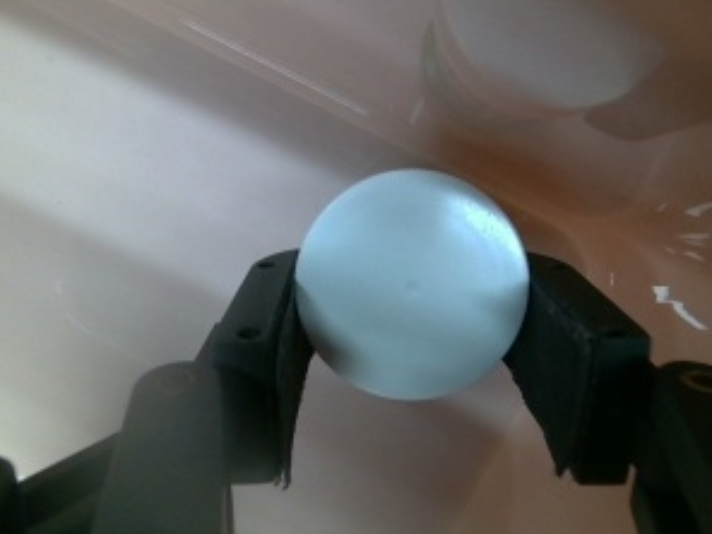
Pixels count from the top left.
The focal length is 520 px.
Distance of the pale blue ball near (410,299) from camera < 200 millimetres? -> Yes.
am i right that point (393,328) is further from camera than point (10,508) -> Yes.
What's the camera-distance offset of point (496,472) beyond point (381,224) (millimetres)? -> It's 74 millimetres farther away.
